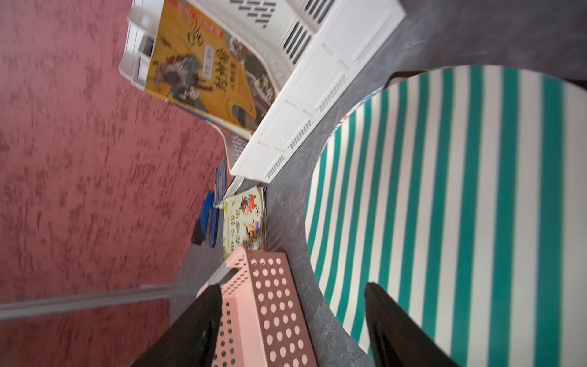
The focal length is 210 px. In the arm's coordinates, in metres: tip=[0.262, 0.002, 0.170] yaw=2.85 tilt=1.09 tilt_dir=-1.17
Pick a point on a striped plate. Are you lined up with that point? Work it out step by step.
Striped plate: at (447, 213)
Going straight down, the gripper lands at: (300, 298)
Gap right in the picture: about 0.030 m
Gap up in the picture: about 0.047 m
Picture right, in the arm's axes = (cos(yaw), sin(yaw)) = (cos(2.85), sin(2.85)) = (-0.958, 0.287)
Picture up, in the arm's axes = (-sin(yaw), cos(yaw)) = (-0.287, -0.958)
Move = gap right * picture right + gap up * picture up = 0.030 * (-0.958, 0.287) + 0.047 * (-0.287, -0.958) = (-0.042, -0.036) m
Goal = tip + move = (0.262, 0.002) + (-0.042, -0.036) = (0.220, -0.034) m
Distance to move = sqrt((-0.042)^2 + (-0.036)^2) = 0.055 m
Lined up (within 0.02 m)? 0.055 >= 0.02, so no
